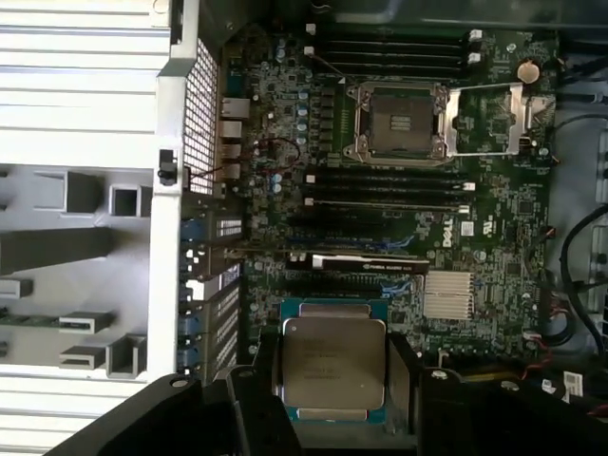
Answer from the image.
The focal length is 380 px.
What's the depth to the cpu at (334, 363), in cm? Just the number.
15.6
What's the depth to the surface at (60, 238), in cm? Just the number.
30.8
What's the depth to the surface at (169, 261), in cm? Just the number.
20.9
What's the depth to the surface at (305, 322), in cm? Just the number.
15.7
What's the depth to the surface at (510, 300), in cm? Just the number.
35.5
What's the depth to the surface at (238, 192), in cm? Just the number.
35.4
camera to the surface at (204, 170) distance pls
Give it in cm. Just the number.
29.4
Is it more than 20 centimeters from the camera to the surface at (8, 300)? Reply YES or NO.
YES
